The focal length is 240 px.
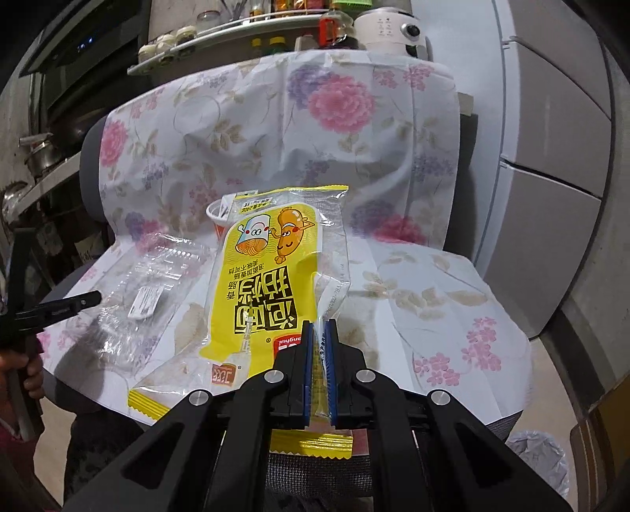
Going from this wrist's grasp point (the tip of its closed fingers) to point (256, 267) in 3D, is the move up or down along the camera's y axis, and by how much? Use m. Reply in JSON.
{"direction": "up", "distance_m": 0.037}

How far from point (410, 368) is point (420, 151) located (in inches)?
13.01

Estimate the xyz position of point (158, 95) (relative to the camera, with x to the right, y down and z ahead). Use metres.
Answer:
(-0.319, -0.347, 0.315)

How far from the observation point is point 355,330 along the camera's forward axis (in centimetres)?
24.0

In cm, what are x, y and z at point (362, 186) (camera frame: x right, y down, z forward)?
(7.7, -13.7, 38.7)

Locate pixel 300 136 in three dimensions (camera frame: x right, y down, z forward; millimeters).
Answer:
(-27, -214, 352)

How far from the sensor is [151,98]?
1.039 feet

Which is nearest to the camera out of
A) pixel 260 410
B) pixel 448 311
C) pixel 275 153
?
pixel 260 410

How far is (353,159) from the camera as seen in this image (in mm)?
364

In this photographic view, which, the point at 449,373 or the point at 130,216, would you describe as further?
the point at 130,216

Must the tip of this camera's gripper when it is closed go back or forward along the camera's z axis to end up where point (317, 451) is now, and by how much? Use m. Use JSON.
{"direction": "back", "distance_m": 0.055}

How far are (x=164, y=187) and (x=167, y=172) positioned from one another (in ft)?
0.10

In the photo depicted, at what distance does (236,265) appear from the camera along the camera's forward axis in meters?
0.16

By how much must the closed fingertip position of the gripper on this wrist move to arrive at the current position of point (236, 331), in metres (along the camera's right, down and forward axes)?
(-0.050, 0.002, 0.011)

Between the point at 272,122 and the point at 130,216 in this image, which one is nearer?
the point at 272,122

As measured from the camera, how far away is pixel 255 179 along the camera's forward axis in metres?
0.39

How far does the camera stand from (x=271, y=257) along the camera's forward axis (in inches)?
6.04

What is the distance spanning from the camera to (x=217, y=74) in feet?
1.02

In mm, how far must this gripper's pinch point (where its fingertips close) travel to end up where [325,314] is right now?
12

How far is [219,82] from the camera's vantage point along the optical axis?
0.31 meters

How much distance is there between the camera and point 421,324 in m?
0.23

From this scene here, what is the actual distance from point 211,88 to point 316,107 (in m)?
0.20

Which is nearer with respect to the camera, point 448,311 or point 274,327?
point 274,327

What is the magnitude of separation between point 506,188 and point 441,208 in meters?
0.16

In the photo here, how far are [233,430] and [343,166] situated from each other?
0.39m

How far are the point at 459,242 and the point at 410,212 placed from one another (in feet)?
0.84

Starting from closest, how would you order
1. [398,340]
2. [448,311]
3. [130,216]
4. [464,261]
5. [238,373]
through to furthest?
1. [238,373]
2. [398,340]
3. [448,311]
4. [464,261]
5. [130,216]
